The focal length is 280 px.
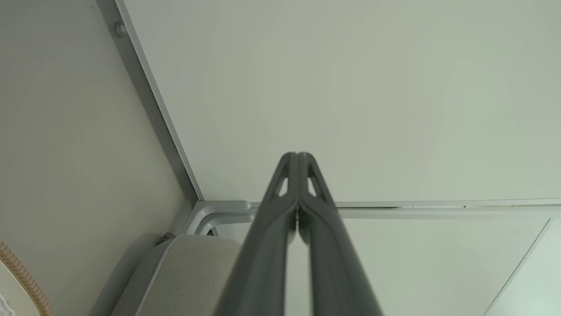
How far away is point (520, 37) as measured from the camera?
54.7 centimetres

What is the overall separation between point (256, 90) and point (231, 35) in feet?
0.466

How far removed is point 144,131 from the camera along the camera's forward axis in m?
0.790

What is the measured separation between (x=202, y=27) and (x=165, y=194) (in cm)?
51.2

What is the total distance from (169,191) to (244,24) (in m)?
0.569

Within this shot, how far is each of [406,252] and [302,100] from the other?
0.604 m

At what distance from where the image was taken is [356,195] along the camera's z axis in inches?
33.01

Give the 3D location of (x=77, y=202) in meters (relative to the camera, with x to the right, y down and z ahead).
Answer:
(-0.418, 0.091, 0.563)

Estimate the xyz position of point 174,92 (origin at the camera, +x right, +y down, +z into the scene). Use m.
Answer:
(-0.288, -0.178, 0.758)

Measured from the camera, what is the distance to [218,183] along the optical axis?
90.3 cm

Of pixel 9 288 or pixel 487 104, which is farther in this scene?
pixel 487 104

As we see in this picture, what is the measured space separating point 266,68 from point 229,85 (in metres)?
0.113

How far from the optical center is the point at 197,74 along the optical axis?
722mm

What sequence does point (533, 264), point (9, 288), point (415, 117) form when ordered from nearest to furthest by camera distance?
point (9, 288) < point (415, 117) < point (533, 264)

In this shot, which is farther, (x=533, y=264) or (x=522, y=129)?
(x=533, y=264)

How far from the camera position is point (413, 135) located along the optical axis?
2.317 feet

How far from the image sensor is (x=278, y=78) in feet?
2.293

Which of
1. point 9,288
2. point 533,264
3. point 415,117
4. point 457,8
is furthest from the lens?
point 533,264

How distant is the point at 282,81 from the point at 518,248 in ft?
2.933

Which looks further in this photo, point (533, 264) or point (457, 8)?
point (533, 264)

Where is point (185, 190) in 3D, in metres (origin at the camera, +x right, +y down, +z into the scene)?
(-0.343, 0.117, 1.003)

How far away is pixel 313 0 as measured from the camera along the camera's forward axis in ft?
1.967

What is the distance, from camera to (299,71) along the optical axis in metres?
0.681
